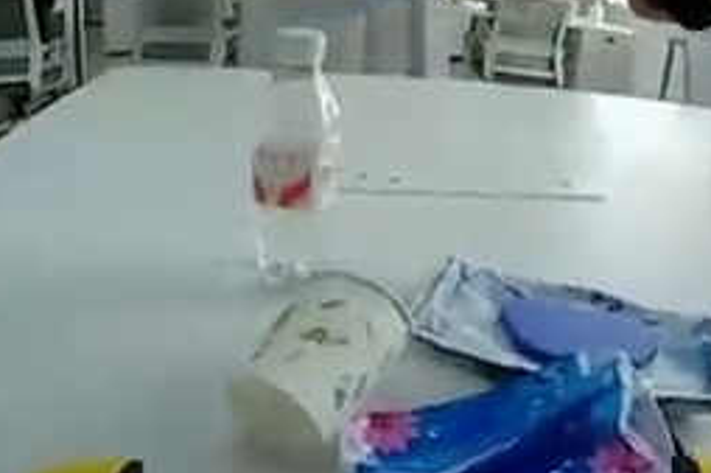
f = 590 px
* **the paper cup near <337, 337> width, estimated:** 5.5 cm.
